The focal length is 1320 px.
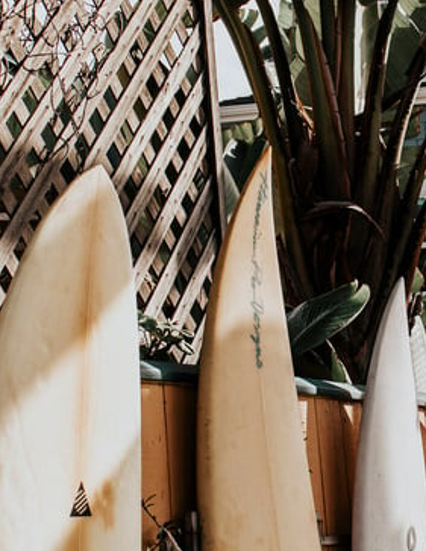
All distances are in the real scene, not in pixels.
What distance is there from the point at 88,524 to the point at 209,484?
1.90 feet

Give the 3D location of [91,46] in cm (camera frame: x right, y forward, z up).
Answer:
(-38, 424, 71)

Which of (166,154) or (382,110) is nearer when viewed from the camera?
(166,154)

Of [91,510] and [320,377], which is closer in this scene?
[91,510]

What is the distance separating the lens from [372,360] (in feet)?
14.1

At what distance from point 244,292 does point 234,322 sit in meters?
0.11

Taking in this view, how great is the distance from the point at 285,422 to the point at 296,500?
0.22 metres

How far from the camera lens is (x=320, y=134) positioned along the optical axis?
5.18 metres

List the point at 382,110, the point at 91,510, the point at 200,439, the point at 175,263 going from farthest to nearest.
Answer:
the point at 382,110 → the point at 175,263 → the point at 200,439 → the point at 91,510

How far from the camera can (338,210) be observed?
5.01 metres

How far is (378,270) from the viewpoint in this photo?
5053 millimetres

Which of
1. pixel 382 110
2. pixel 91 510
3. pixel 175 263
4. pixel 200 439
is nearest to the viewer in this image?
pixel 91 510

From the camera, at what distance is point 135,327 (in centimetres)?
318

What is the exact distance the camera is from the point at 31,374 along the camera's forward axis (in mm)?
2873

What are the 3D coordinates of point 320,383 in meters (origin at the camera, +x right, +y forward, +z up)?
(0.34, 4.15, -0.34)

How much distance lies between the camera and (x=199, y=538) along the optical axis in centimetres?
338

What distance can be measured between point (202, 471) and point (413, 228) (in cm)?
207

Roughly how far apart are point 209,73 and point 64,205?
1.86 metres

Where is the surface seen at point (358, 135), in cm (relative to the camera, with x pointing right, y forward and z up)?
(58, 529, 55)

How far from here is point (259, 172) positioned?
371cm

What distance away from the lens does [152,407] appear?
3.41 metres

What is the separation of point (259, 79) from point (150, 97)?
30.5 inches
